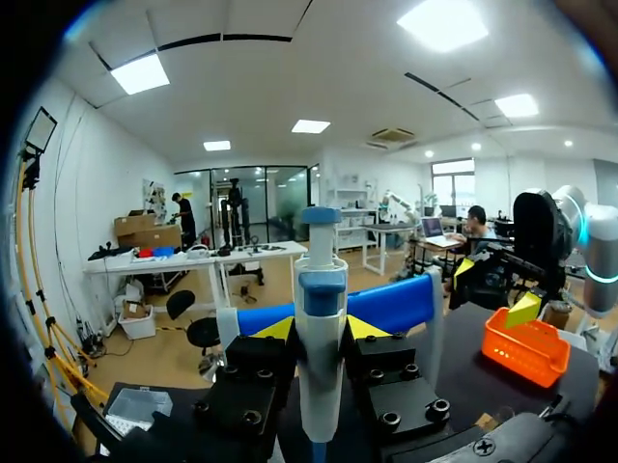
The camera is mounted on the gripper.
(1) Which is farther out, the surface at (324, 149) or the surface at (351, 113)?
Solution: surface at (324, 149)
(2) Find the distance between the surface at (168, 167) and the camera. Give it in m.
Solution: 4.03
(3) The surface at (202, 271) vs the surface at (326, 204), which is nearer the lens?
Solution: surface at (202, 271)
